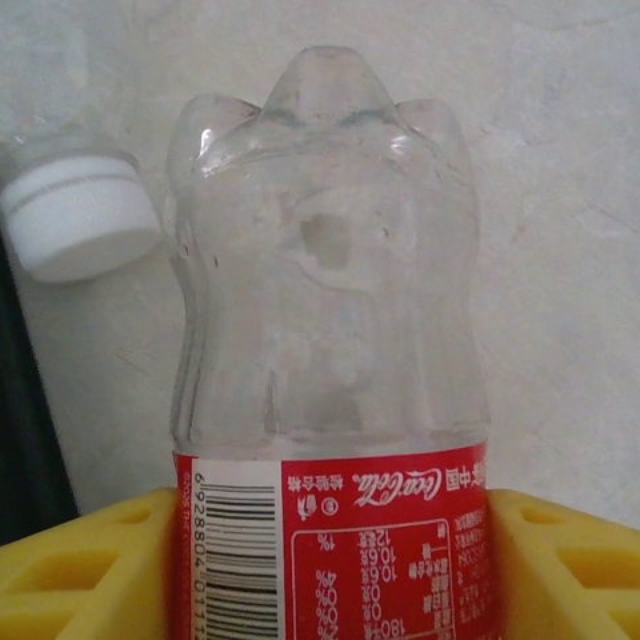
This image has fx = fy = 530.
the white cap @ 79,214 - width - 0.030 m
far object the red-white label @ 355,547 vs the white cap @ 79,214 - the white cap
the white cap @ 79,214–the red-white label @ 355,547 distance - 0.087 m
